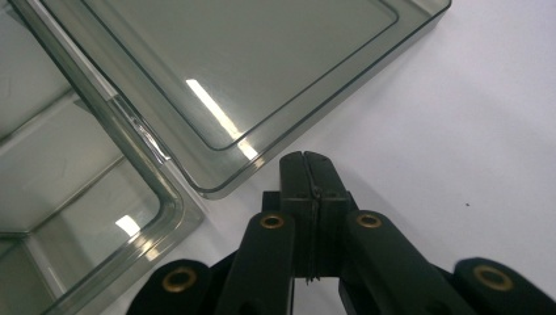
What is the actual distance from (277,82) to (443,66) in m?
0.076

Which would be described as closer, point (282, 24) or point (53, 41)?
point (53, 41)

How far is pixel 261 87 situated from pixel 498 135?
0.336 feet

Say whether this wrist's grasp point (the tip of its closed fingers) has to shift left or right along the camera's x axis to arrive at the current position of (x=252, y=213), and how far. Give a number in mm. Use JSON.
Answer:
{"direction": "left", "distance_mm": 19}

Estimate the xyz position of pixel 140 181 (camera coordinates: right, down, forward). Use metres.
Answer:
(-0.059, 0.011, 0.123)

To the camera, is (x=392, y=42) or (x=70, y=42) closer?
(x=70, y=42)

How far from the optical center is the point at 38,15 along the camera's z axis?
10.0 centimetres

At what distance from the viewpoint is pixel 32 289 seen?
0.112 m

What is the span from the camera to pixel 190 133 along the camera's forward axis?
4.82 inches

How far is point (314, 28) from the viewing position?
136mm

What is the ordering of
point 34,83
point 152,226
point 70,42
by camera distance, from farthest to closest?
point 34,83 > point 70,42 > point 152,226

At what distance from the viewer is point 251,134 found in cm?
12.1

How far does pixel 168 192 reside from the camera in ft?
0.264

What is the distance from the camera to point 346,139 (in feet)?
0.403

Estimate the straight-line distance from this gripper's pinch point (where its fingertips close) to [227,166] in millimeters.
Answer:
30

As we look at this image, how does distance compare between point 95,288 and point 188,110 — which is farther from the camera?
point 188,110

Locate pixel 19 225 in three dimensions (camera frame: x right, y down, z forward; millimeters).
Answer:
(-103, 27, 112)

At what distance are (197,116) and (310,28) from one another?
68mm

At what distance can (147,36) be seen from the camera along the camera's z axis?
13.9 cm

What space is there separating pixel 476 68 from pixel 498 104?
19mm

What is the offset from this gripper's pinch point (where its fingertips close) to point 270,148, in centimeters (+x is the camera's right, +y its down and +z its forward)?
(-1.2, -1.0, 0.7)

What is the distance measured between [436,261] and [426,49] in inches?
3.69

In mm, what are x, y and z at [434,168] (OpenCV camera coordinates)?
(64, 5, 116)

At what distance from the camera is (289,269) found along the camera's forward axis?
55 millimetres

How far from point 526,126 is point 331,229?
0.104m

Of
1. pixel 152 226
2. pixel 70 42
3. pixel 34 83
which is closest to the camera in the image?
pixel 152 226

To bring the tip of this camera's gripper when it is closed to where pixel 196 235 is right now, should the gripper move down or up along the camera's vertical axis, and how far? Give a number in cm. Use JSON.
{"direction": "down", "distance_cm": 2.5}
